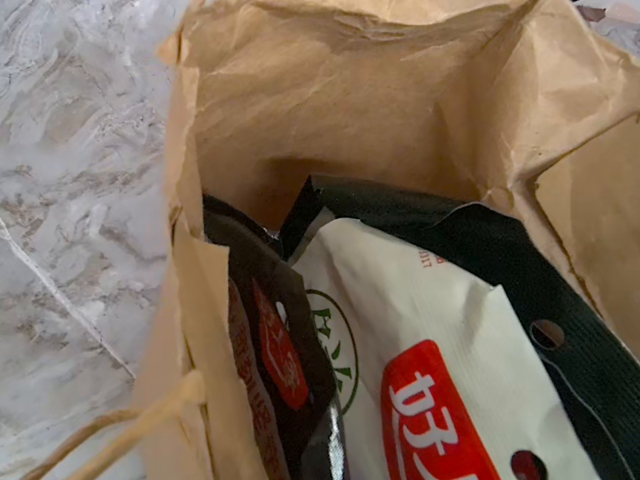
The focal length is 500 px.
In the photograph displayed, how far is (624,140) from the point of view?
0.18 m

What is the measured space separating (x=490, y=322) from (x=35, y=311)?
307 millimetres

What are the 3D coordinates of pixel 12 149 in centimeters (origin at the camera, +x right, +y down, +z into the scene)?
(-24.6, -6.8, 35.7)

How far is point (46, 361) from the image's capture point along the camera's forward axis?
312 mm

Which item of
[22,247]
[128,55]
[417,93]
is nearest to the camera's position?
[417,93]

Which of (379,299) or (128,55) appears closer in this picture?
(379,299)

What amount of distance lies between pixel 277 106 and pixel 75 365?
24.6 cm

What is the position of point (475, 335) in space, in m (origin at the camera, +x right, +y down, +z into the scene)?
(0.038, 0.023, 0.138)

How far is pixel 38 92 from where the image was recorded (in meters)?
0.38

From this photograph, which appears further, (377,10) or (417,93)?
(417,93)

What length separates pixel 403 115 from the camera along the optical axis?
19.5 centimetres

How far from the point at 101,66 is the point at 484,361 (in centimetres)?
40.8

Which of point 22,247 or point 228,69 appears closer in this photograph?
point 228,69

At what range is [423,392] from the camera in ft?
0.46

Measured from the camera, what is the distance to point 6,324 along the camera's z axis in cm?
30.9

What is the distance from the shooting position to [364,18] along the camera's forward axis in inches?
5.65

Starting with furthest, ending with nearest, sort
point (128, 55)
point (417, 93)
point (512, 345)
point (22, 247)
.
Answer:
point (128, 55) → point (22, 247) → point (417, 93) → point (512, 345)

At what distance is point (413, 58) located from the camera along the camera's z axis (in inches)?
6.78

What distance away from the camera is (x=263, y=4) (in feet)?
0.43

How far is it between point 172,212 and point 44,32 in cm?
40.6

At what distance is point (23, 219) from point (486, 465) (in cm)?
34.4

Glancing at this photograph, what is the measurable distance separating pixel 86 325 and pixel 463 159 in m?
0.27

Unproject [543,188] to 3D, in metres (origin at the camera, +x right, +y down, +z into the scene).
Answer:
(0.071, -0.016, 0.187)
